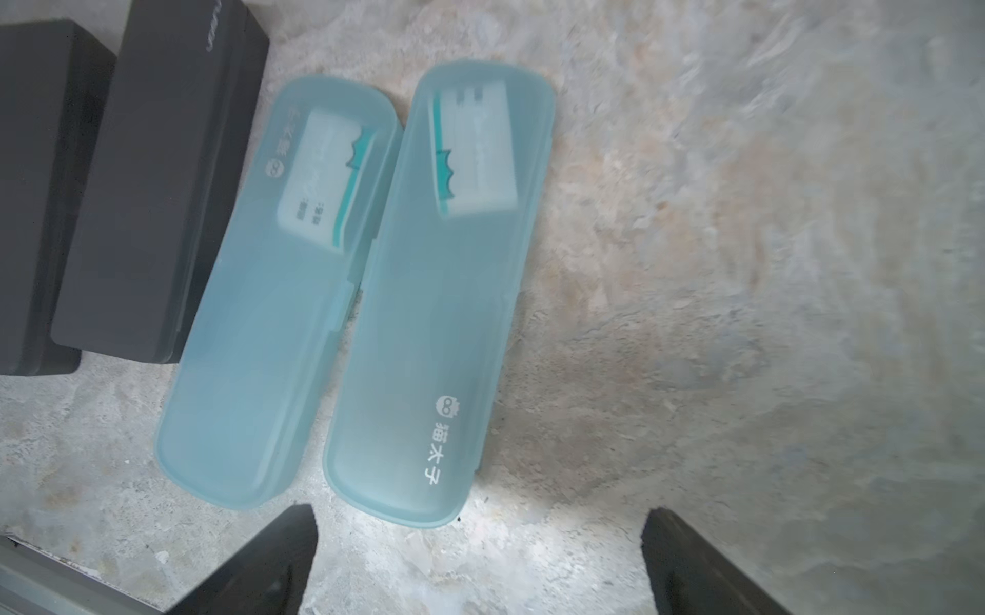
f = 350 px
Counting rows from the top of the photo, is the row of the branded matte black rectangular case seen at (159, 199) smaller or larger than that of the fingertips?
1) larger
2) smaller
2

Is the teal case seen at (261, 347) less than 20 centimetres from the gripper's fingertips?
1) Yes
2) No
1

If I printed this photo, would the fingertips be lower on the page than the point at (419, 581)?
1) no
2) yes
1

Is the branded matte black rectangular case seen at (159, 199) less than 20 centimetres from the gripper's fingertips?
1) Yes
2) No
2

